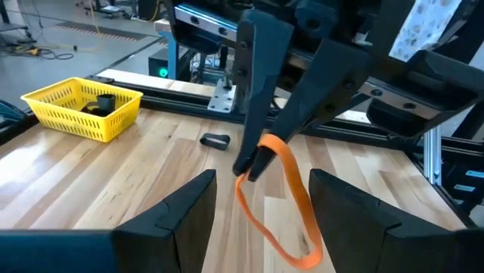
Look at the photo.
How deep is the yellow basket at [101, 126] relative to the fingertips, in the gripper's pointing direction? 271 mm.
Could you tell me how far to the left or right the yellow basket at [101, 126] is from the fingers? 236 mm left.
